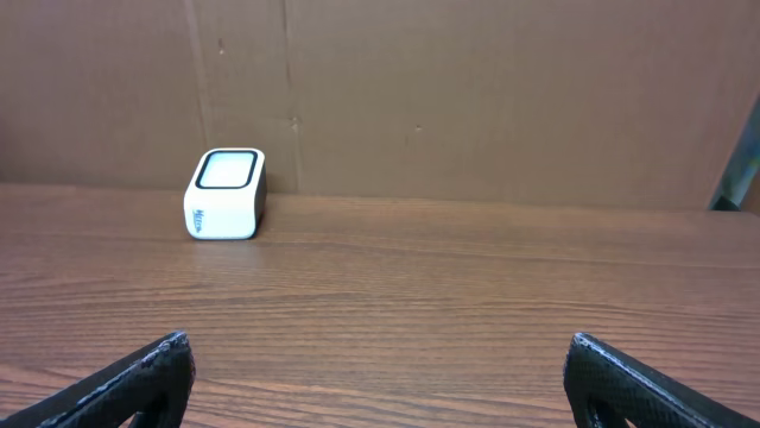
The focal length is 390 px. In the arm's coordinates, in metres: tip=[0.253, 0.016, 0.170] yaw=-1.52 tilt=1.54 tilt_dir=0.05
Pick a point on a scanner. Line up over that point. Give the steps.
Scanner: at (223, 193)
Spot straight below the gripper: below the image
Gap right in the image ≈ -0.193 m
Gap up in the image ≈ 0.375 m
Image right, in the arm's axes = (cos(yaw), sin(yaw)) = (cos(-1.52), sin(-1.52)) = (0.051, -0.999)
Image up, in the arm's axes = (-sin(yaw), cos(yaw)) = (0.999, 0.051)
Move = gap right · image right + gap up · image up = -0.193 · (0.051, -0.999) + 0.375 · (0.999, 0.051) = (0.365, 0.212) m
New position = tip + move = (0.253, 0.016) + (0.365, 0.212) = (0.618, 0.228) m
Distance to move = √(0.365² + 0.212²) = 0.422 m
Lined up to begin with (within 0.02 m)? 0.422 ≥ 0.02, so no
